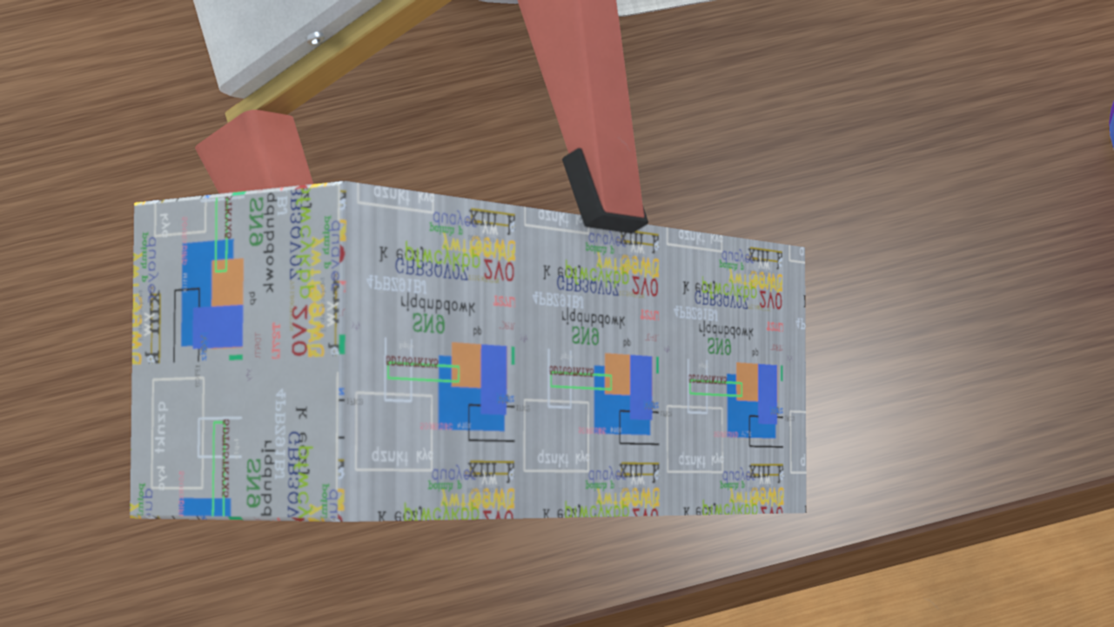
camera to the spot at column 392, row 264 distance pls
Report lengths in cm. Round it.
55 cm.
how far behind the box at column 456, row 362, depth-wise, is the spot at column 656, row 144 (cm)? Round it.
41 cm.
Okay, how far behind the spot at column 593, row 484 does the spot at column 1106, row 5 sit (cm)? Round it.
41 cm.
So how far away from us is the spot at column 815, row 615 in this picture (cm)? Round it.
167 cm.
